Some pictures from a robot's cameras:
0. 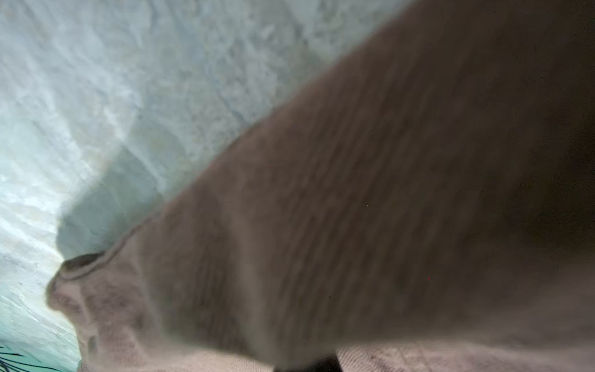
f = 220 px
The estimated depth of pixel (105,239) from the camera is 11.0 cm.
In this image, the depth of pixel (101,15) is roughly 5.0 cm.
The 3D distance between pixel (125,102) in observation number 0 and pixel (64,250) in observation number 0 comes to 12.0 cm.
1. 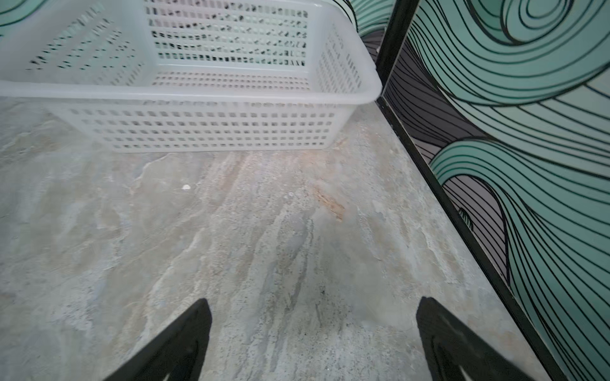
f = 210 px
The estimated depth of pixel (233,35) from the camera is 36.1 cm.
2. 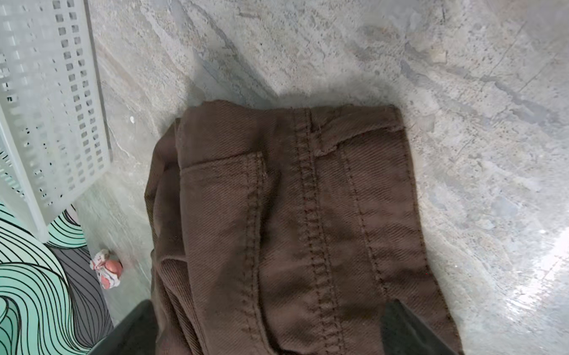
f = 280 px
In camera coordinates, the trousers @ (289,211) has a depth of 16.3 cm.
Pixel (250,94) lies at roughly 20.6 cm from the camera.
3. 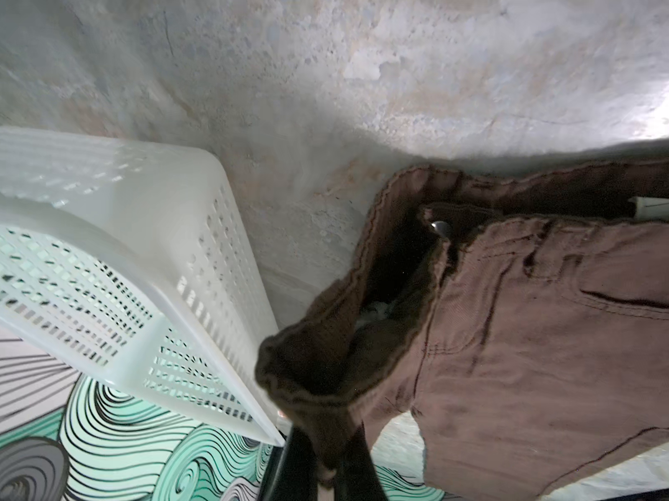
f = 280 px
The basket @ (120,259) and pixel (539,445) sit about 49.9 cm from each other.
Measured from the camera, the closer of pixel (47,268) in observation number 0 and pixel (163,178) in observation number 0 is pixel (163,178) in observation number 0.
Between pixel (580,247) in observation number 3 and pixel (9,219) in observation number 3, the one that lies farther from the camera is pixel (580,247) in observation number 3.
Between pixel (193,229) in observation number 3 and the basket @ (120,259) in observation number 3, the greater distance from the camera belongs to pixel (193,229) in observation number 3.
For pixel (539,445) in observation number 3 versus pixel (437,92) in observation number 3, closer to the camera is pixel (437,92) in observation number 3.
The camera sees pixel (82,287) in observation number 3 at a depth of 30.7 cm.
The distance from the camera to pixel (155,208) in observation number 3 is 12.5 cm.
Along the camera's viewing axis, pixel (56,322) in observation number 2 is 63.8 cm out.
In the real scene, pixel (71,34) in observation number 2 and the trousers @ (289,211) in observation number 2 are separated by 26.5 cm, point to point.
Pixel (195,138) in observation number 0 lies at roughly 6.3 cm from the camera.
